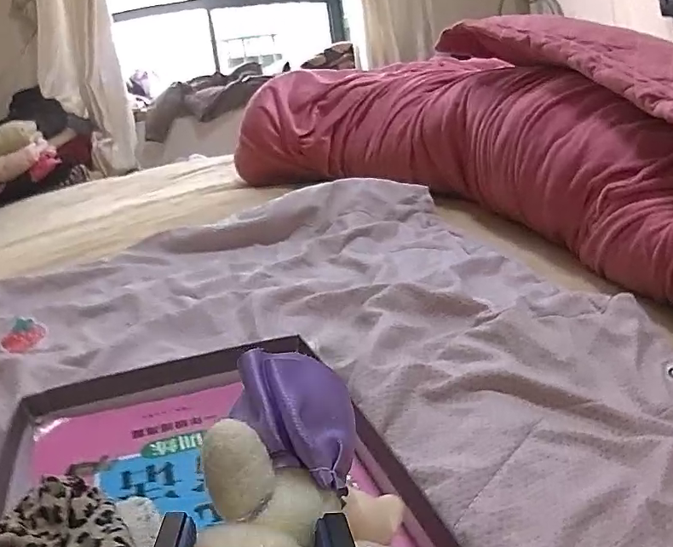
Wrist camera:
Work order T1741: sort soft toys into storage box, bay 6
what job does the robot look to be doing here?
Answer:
It seems to be picking up or placing a plush toy at an open box on the bed.
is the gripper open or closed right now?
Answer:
open, jaws apart
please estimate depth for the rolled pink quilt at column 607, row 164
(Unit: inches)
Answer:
21.1 in from the camera.
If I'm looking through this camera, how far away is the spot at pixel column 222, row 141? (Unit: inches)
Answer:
It's 118.2 in away.
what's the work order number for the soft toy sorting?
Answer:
T1741
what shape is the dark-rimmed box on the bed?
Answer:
rectangular, with low sides
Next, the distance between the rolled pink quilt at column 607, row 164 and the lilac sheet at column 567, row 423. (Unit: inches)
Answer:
Just about 13.9 in.
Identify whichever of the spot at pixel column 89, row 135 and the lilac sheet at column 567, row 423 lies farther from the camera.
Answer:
That's the spot at pixel column 89, row 135.
